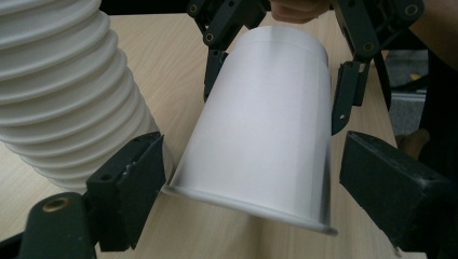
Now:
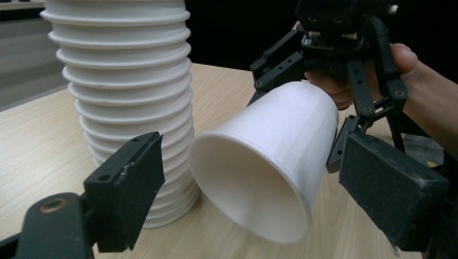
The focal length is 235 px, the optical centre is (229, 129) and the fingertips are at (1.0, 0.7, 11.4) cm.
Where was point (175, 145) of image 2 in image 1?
[126, 122]
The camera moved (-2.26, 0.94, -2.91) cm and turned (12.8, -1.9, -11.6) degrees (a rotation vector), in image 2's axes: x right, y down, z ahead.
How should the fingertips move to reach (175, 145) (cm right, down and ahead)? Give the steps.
Same point in image 1: (126, 122)
Lens distortion: small
Without the rotation = (126, 122) rotated by (-12.8, 1.9, 11.6) degrees = (132, 155)
Shift in x = 132 − 175 = -43 px
Pixels from centre = 132 − 229 = -97 px
Depth = (focal length × move right − pixels from centre × move ahead) ÷ shift = (235 × (-2.26) − (-97) × (-2.91)) ÷ (-43) = (-531.1 − 282.27) ÷ (-43) = -813.37 ÷ (-43) = 18.9 cm
Right of the camera = (x − centre x) × depth ÷ focal length = (175 − 229) × 18.9 ÷ 235 = -4.3 cm
Down from the camera = (y − centre y) × depth ÷ focal length = (145 − 129) × 18.9 ÷ 235 = 1.3 cm
From the fingertips = (right, down, depth) − fingertips = (-4.3, 1.3, 18.9) − (1.0, 0.7, 11.4) = (-5.3, 0.6, 7.5) cm
If I closed now, would that point be between the fingertips? no
